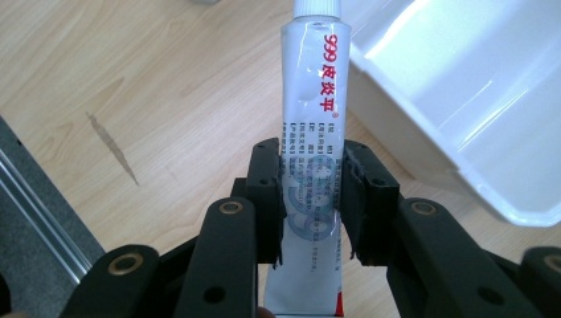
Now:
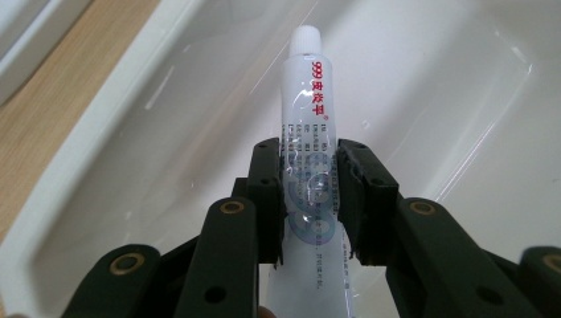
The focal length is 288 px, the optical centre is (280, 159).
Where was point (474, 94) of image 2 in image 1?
[542, 40]
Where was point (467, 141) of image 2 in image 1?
[531, 74]
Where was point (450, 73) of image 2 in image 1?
[524, 22]
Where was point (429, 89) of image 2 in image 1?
[505, 31]
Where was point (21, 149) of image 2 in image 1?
[219, 30]
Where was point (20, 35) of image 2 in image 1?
out of view
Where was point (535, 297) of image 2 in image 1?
on the gripper
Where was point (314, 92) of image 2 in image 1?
moved
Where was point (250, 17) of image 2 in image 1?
out of view
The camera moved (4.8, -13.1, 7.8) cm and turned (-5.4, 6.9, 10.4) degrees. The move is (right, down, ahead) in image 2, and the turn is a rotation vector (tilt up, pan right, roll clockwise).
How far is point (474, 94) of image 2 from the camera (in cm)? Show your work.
Same point in image 1: (542, 40)
Lens distortion: small
Corrected for the turn = (542, 40) rotated by (5.4, -6.9, -10.4) degrees = (470, -22)
Disparity in y = -22 - 94 = -116 px
Pixels from centre = -22 - 159 = -181 px
Depth = (focal length * move down - pixels from centre * move ahead) / disparity = (288 * (-13.1) - (-181) * 7.8) / (-116) = (-3772.8 - (-1411.8)) / (-116) = -2361 / (-116) = 20.4 cm
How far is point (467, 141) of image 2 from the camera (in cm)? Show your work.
Same point in image 1: (531, 74)
Lens distortion: small
Corrected for the turn = (531, 74) rotated by (5.4, -6.9, -10.4) degrees = (464, 13)
Disparity in y = 13 - 141 = -128 px
Pixels from centre = 13 - 159 = -146 px
Depth = (focal length * move down - pixels from centre * move ahead) / disparity = (288 * (-13.1) - (-146) * 7.8) / (-128) = (-3772.8 - (-1138.8)) / (-128) = -2634 / (-128) = 20.6 cm
